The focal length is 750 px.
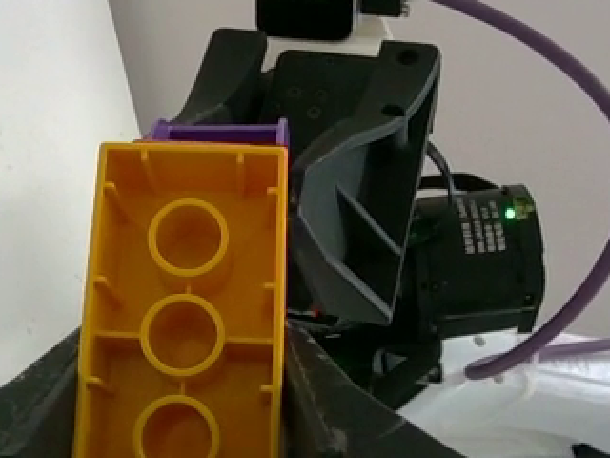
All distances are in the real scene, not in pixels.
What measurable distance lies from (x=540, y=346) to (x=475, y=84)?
0.395m

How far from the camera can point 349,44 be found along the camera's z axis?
0.309 metres

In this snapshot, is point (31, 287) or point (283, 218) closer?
point (283, 218)

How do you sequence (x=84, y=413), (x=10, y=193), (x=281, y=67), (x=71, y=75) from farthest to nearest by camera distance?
(x=71, y=75), (x=10, y=193), (x=281, y=67), (x=84, y=413)

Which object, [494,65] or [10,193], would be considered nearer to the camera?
[10,193]

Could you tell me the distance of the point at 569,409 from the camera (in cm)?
44.2

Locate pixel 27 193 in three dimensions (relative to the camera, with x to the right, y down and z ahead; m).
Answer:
(-0.191, -0.025, 0.500)

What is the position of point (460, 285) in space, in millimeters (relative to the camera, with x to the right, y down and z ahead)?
(65, 24, 324)

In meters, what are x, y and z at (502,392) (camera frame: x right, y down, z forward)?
(0.108, 0.090, 0.420)

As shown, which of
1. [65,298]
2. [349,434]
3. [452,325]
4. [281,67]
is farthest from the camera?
[65,298]

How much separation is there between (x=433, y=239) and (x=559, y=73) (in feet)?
1.602

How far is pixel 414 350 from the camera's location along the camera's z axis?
1.225 feet

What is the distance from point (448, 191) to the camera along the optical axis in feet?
1.106

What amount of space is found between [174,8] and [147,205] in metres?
0.671

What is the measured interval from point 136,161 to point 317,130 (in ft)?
0.479

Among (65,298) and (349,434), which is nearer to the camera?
(349,434)

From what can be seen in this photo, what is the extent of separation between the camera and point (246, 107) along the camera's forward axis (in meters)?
0.267

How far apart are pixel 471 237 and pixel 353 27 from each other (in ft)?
0.327

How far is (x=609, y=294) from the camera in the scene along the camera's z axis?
78.3 centimetres

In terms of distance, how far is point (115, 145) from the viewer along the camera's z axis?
0.128 m

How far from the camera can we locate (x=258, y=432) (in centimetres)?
11.9

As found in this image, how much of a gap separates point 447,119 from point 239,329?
0.667 meters

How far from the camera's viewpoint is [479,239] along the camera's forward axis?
32.2 centimetres
